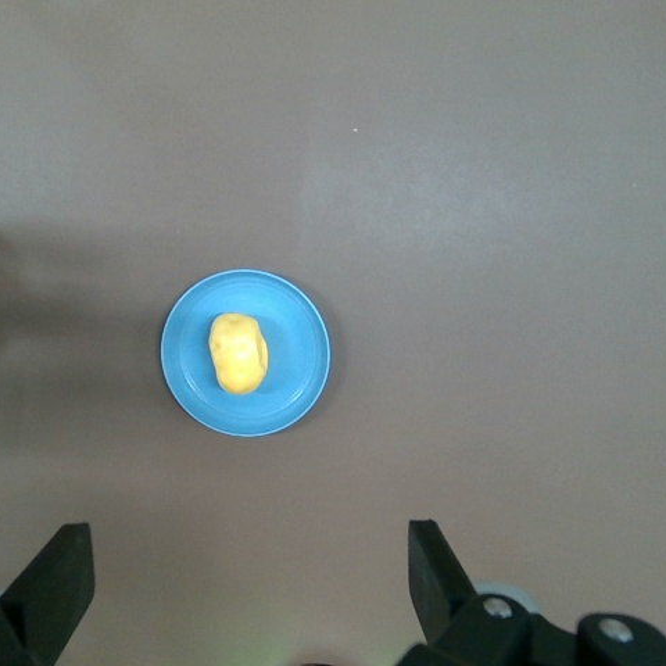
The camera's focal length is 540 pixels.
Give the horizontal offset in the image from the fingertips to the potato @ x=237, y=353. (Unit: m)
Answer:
0.039 meters left.
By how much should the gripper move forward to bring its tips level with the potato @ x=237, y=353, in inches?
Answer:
17.1 inches.
